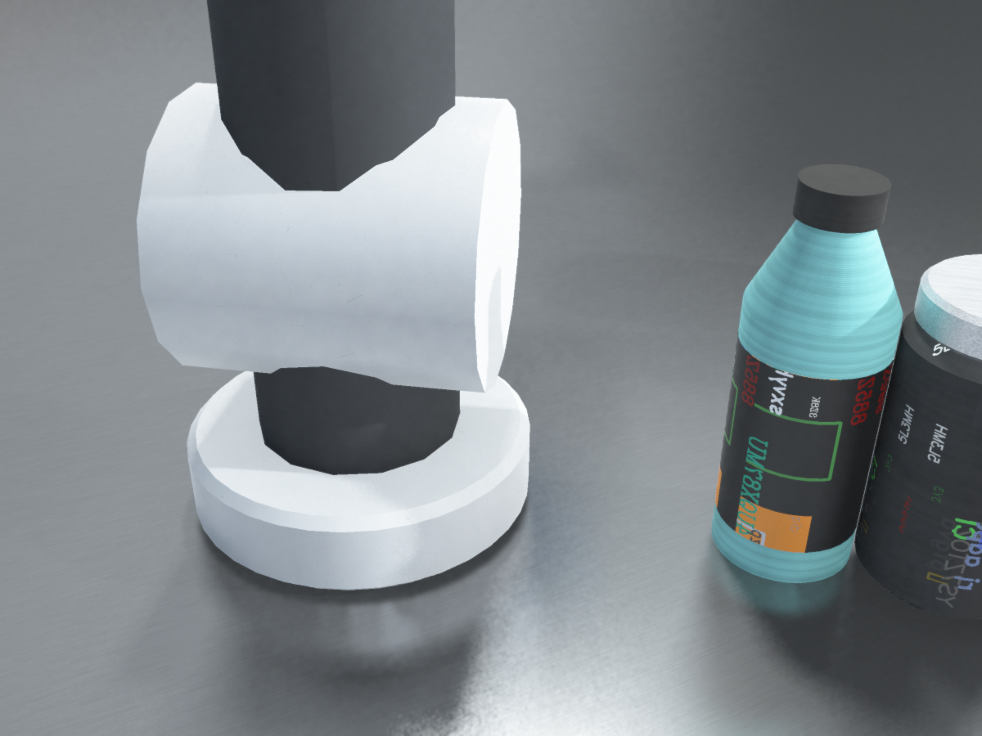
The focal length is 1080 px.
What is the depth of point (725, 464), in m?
0.414
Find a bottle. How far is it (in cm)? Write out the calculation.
Pixel: (809, 383)
Opposite edges: (765, 577), (852, 166)
Span in pixels = √((852 - 765)² + (577 - 166)²) = 420 px
Real span ≈ 15.7 cm
Distance = focal length × real span / span in pixels = 1080 × 15.7 / 420 = 40.4 cm
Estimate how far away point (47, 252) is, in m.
0.673
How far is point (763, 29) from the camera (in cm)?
120.3
